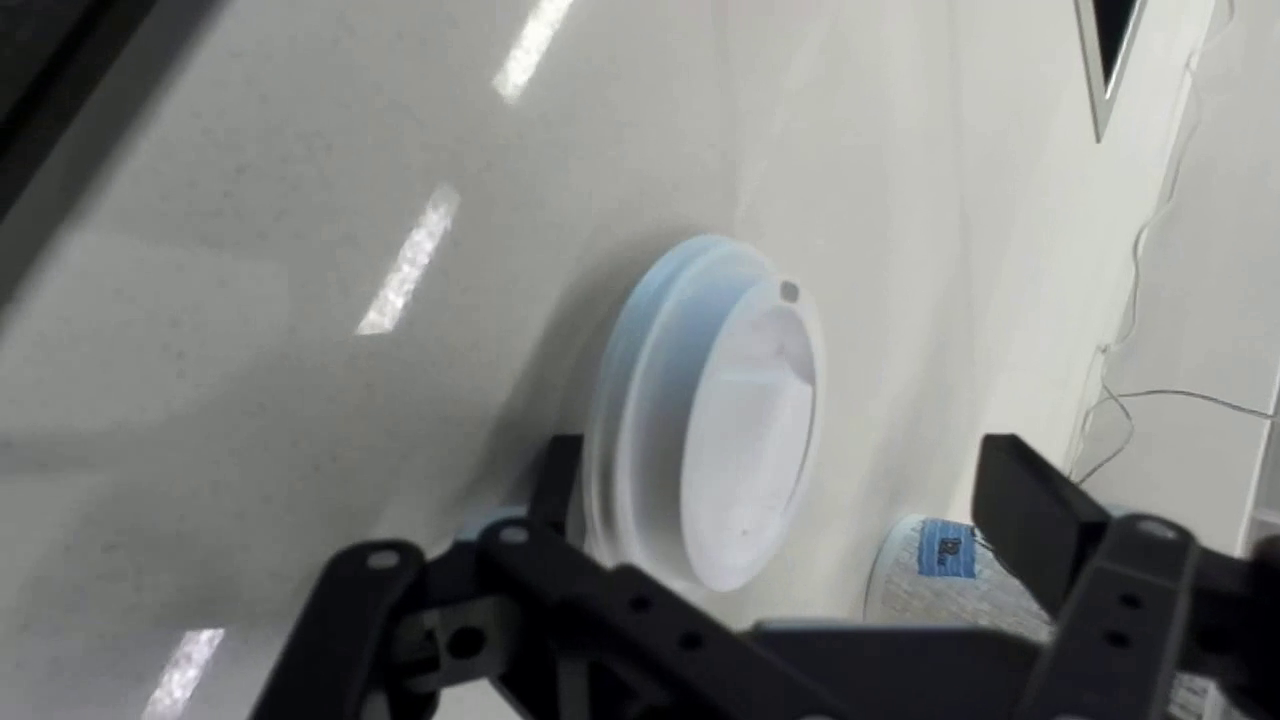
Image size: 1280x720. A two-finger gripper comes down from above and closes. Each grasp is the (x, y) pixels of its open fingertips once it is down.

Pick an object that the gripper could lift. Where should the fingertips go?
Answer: [[666, 577], [710, 221]]

